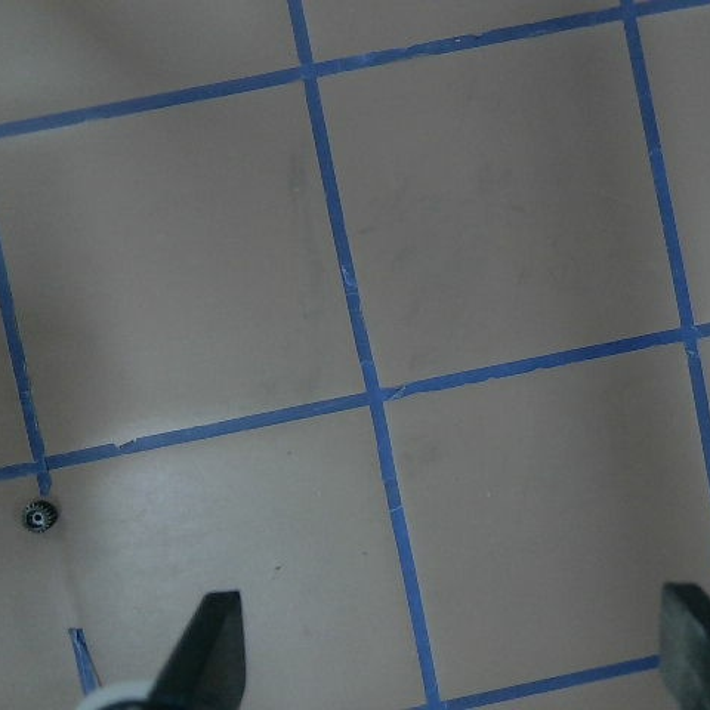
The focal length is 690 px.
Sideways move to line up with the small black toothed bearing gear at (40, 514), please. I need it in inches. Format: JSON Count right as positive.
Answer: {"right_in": -11}
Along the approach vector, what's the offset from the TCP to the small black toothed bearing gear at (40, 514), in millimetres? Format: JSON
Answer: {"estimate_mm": 325}
